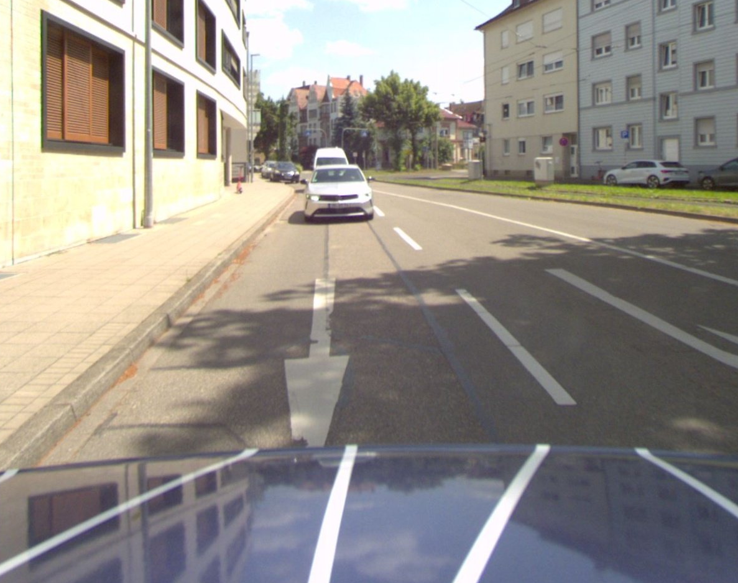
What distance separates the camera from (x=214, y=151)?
19318mm

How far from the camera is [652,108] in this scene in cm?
3165

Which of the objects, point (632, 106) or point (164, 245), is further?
point (632, 106)

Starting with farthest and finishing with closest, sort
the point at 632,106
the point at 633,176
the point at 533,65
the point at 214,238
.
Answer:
the point at 533,65 → the point at 632,106 → the point at 633,176 → the point at 214,238

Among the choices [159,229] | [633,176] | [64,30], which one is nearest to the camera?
[64,30]

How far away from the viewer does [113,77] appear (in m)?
10.4

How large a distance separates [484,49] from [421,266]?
1769 inches

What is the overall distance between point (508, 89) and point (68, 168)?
42223 mm

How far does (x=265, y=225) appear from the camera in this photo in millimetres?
13664

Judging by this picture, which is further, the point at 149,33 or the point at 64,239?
the point at 149,33

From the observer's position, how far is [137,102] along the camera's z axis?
11414 mm

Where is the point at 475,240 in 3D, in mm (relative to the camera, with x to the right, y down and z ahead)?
(2022, -1023, 10966)

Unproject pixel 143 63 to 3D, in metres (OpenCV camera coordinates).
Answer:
(-4.74, -4.72, 11.02)

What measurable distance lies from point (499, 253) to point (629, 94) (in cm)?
2954

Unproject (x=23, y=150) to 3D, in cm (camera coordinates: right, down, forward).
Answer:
(-488, -197, 760)

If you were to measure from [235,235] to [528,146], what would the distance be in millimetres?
36422

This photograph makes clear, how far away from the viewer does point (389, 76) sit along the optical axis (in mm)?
63571

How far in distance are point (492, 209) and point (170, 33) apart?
10.5 meters

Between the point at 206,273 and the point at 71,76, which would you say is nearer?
the point at 206,273

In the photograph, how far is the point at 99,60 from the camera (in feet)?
32.8

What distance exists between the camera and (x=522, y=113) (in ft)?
143

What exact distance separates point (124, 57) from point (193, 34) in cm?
571

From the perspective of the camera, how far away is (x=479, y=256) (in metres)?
9.19
